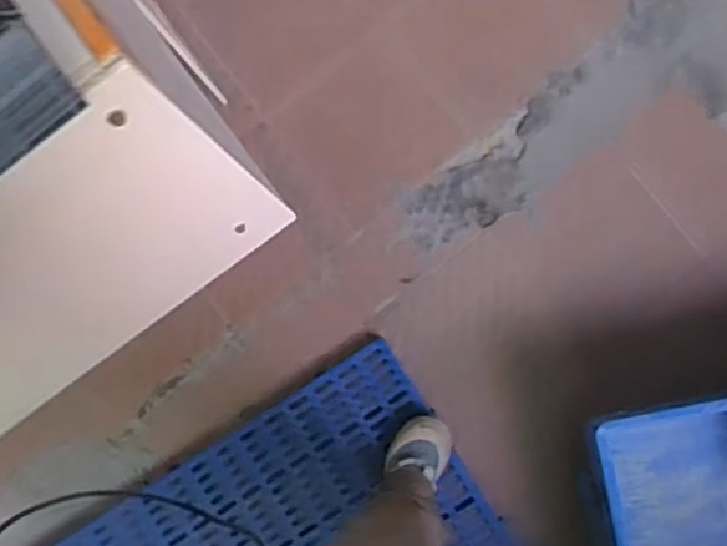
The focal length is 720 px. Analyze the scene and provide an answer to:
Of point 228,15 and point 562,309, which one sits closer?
point 562,309

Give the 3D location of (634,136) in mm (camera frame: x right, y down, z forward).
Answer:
(538, -271, 1382)

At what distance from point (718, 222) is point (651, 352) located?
28.3 centimetres

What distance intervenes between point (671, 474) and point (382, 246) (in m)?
0.685

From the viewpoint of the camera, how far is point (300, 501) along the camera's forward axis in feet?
4.435

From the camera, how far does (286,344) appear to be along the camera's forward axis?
1465mm

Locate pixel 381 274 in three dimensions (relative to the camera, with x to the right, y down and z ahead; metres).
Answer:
(0.039, 0.004, 1.447)

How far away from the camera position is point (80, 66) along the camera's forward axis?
433 mm

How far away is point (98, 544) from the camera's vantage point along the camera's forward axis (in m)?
1.421

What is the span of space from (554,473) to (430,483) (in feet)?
1.042

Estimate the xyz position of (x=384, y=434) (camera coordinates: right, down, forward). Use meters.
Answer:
(0.040, 0.304, 1.342)

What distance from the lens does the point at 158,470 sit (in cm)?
144.0

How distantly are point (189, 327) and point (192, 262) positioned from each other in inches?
28.69

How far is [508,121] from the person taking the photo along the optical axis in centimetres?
144.0

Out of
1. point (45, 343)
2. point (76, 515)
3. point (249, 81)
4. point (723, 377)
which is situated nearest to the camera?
point (45, 343)

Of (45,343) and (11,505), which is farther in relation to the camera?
(11,505)

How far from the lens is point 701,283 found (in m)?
1.333

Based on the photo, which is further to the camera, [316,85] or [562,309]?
[316,85]

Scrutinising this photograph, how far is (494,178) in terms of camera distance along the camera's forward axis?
1420mm

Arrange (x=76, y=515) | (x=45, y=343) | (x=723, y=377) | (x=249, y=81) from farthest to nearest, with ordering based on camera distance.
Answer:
(x=249, y=81)
(x=76, y=515)
(x=723, y=377)
(x=45, y=343)

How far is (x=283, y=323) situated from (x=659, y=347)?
0.755 m

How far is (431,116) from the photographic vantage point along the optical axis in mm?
1492

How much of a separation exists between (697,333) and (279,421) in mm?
830
